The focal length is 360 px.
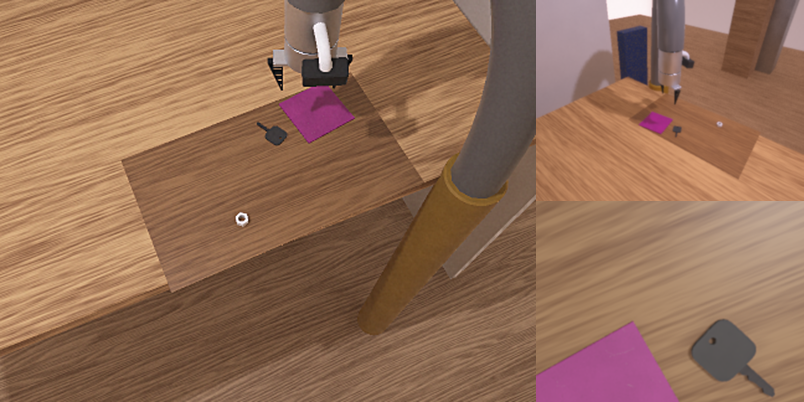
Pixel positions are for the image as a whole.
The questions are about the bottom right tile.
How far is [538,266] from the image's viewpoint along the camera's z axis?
0.605 feet

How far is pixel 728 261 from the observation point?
0.646 ft

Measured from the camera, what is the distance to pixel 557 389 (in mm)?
190

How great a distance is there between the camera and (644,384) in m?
0.20

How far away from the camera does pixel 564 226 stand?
0.18 metres

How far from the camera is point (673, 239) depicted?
192 millimetres
